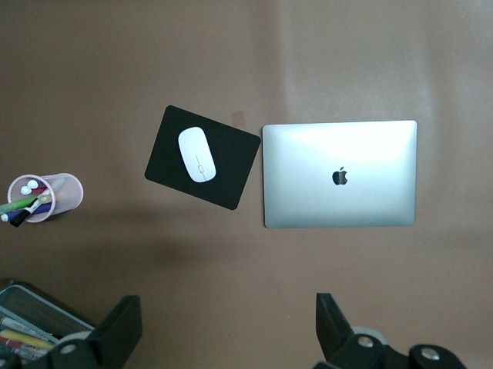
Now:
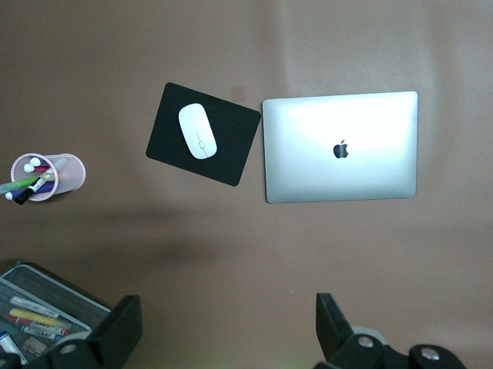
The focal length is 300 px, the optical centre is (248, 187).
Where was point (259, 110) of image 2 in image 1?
[259, 135]
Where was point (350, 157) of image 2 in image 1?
[349, 184]
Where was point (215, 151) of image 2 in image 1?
[214, 175]
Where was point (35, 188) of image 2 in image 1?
[31, 210]
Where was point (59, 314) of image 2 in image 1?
[50, 337]
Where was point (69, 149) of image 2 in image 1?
[67, 169]
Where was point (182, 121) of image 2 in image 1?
[181, 144]
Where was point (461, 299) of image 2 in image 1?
[460, 329]
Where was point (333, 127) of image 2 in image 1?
[332, 154]
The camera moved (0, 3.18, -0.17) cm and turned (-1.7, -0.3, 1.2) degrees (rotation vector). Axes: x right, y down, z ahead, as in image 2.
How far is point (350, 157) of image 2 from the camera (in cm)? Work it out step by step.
In image 1: (349, 184)
Lens distortion: small
Without the rotation = (349, 184) rotated by (1.7, 0.3, -1.2) degrees = (351, 173)
Disparity in y = 173 - 157 = 16 px
Pixels from centre = 173 - 187 = -14 px
Depth = (focal length * move down - pixels from centre * move ahead) / disparity = (300 * 3.18 - (-14) * (-0.17)) / 16 = (954 - 2.38) / 16 = 951.62 / 16 = 59.5 cm
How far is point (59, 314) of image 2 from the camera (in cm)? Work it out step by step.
In image 1: (50, 337)
Lens distortion: small
Without the rotation = (50, 337) rotated by (1.7, 0.3, -1.2) degrees = (58, 330)
Disparity in y = 330 - 314 = 16 px
Pixels from centre = 330 - 187 = 143 px
Depth = (focal length * move down - pixels from centre * move ahead) / disparity = (300 * 3.18 - 143 * (-0.17)) / 16 = (954 - (-24.31)) / 16 = 978.31 / 16 = 61.1 cm
